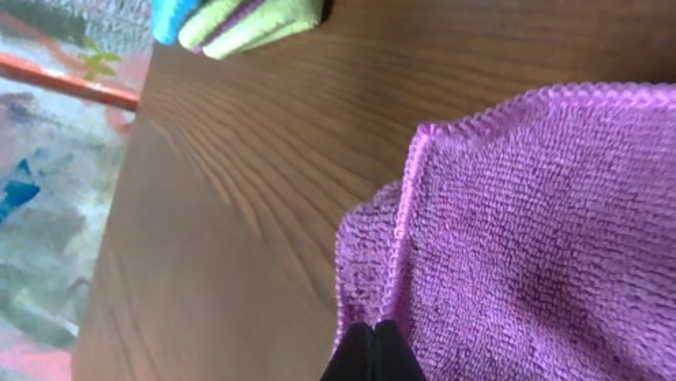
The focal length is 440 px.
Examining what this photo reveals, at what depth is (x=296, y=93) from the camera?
30.2 cm

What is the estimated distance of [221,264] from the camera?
0.349m

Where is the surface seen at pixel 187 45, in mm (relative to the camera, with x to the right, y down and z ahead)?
(-122, -118, 368)

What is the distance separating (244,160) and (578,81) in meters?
0.256

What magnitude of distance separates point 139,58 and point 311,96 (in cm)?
77.2

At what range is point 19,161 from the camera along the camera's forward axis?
0.884m

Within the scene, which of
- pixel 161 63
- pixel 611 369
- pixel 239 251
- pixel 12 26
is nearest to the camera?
pixel 611 369

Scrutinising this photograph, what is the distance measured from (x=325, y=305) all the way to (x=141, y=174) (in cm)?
47.0

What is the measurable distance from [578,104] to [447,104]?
0.257ft

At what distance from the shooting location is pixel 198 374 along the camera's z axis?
347mm

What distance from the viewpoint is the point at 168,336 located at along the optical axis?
0.416 metres

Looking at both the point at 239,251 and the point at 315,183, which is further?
the point at 239,251

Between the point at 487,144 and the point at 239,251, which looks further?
the point at 239,251

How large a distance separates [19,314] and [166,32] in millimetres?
890

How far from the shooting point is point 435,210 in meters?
0.132

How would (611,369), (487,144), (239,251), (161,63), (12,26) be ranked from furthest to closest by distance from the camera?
1. (12,26)
2. (161,63)
3. (239,251)
4. (487,144)
5. (611,369)

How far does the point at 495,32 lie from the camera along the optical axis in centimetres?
17.6

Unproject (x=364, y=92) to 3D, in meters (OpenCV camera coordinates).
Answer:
(0.015, -0.053, 0.241)

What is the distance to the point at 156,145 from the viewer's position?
577 mm

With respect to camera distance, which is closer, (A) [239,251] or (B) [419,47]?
(B) [419,47]

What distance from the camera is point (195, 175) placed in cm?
43.7

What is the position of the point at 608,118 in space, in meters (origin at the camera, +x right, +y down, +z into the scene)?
(0.071, -0.019, 0.111)

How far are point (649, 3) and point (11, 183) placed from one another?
1050 millimetres
